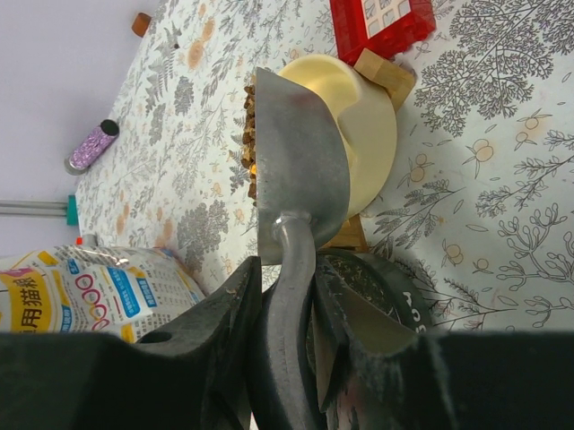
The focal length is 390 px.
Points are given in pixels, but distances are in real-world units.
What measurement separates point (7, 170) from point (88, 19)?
42.7 cm

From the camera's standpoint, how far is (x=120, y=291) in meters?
0.385

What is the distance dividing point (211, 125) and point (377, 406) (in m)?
0.476

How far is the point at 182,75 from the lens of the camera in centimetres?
56.3

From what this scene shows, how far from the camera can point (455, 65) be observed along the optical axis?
26.3cm

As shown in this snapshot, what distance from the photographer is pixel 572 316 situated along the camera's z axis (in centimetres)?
20.7

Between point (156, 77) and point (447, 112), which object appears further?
point (156, 77)

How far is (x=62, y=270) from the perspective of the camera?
1.243ft

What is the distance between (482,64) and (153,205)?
506mm

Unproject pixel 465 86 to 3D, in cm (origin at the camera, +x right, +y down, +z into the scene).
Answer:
(11.9, -8.5, 25.6)

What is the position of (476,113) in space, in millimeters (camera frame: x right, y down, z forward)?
(123, -66, 250)

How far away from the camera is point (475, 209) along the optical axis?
9.75 inches

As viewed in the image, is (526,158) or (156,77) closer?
(526,158)

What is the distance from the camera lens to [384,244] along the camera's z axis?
298 millimetres

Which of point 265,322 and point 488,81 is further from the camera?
point 488,81

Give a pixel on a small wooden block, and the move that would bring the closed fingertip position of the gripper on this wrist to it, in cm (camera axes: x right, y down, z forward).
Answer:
[379, 72], offset (6.2, -11.5, 10.9)

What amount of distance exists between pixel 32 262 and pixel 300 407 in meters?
0.410

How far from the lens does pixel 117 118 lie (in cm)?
76.3

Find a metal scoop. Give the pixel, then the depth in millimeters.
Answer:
(299, 170), 151 millimeters
